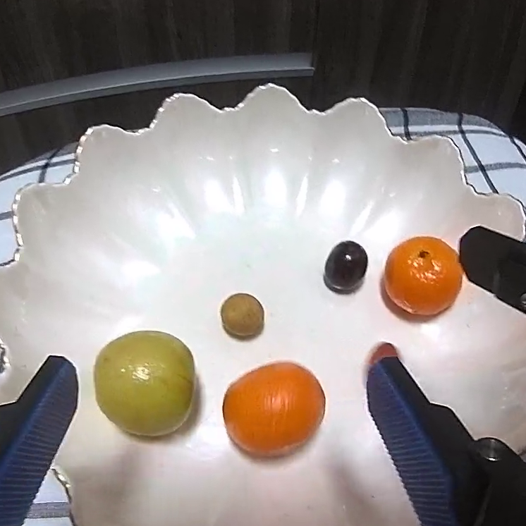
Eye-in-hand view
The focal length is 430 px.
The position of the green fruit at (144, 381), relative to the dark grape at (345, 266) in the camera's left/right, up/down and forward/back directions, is 101 millimetres to the left, 44 millimetres down and 67 millimetres back.
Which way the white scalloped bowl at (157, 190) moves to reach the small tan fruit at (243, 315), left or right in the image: right.
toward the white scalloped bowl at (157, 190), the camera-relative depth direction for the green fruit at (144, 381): farther
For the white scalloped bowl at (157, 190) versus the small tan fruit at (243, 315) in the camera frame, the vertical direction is up.
